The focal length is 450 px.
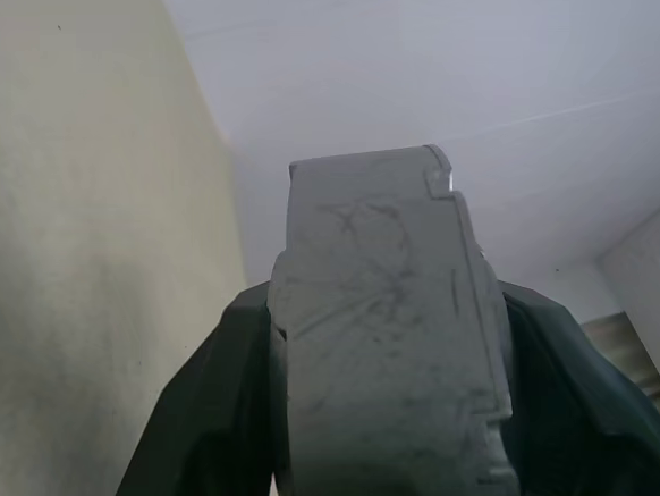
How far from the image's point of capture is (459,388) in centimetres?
5.9

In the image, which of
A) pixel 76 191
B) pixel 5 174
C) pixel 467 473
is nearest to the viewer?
pixel 467 473

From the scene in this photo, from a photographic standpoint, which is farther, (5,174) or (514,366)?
(5,174)

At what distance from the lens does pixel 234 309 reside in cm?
7.9

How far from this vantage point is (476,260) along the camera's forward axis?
0.07m

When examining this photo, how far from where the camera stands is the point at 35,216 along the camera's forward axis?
0.16 metres

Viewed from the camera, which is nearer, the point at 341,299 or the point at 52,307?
the point at 341,299

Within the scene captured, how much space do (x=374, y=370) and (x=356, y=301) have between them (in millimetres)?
11

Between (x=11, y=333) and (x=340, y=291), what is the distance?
121mm

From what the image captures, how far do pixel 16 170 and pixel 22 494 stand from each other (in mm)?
107

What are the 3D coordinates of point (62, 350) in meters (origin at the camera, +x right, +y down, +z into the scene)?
(-0.095, 0.036, 0.157)

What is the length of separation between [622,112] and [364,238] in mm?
1045

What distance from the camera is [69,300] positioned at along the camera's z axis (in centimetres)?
17.0

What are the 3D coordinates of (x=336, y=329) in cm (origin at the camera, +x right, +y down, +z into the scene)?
(0.1, 1.2, 6.5)

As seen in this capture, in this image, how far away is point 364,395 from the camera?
60mm

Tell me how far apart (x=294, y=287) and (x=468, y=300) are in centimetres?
2.6

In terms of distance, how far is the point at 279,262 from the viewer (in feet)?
0.24

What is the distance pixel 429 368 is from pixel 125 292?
0.20 m

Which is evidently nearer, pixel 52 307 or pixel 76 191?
pixel 52 307

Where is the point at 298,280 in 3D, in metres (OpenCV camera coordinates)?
(-0.005, 0.005, 0.070)

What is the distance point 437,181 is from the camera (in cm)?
8.3

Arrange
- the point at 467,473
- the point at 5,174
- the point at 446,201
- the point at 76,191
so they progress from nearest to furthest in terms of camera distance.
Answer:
the point at 467,473, the point at 446,201, the point at 5,174, the point at 76,191

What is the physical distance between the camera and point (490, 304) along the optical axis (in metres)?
0.07
